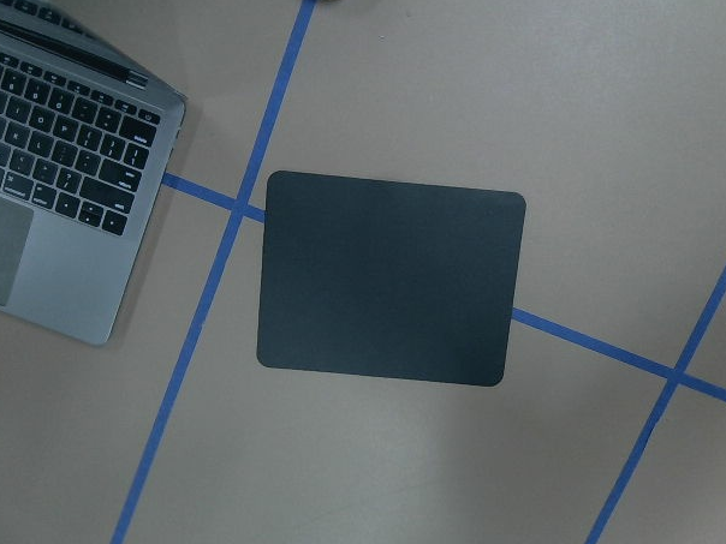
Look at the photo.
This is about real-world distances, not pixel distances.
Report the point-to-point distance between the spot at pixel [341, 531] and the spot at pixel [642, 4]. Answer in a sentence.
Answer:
My estimate is 502 mm.
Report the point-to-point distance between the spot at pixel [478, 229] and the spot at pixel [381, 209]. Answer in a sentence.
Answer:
My estimate is 81 mm.
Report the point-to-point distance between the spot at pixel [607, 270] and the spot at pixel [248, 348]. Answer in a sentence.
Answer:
My estimate is 306 mm.
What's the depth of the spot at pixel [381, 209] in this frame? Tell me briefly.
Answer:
447 mm from the camera.
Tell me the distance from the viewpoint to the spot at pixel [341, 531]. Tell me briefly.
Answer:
About 499 mm.
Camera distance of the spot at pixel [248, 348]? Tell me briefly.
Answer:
469 mm, roughly.
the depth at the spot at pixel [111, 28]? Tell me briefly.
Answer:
424 mm or so.
